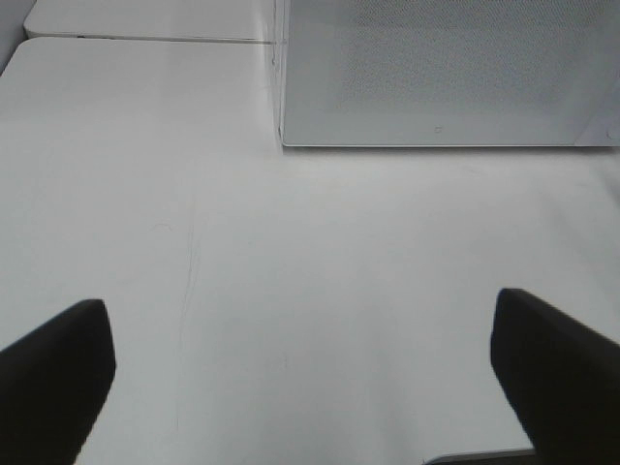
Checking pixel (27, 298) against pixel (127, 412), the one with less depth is pixel (127, 412).
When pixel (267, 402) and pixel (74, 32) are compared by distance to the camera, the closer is pixel (267, 402).
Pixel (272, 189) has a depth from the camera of 51.2 cm.
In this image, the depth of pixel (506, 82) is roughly 49.7 cm.
